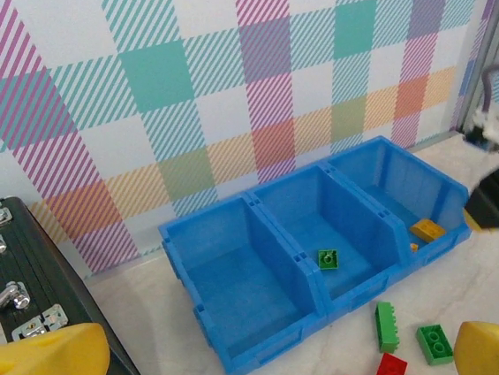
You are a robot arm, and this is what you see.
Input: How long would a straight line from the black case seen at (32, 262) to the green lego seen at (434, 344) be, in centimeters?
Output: 49.7 cm
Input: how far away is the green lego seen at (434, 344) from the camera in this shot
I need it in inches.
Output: 18.3 in
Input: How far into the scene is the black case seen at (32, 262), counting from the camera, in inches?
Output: 14.1 in
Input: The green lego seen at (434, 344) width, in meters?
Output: 0.038 m
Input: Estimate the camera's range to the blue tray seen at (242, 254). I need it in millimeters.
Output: 629 mm
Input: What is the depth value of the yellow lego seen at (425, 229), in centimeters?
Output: 62.3 cm
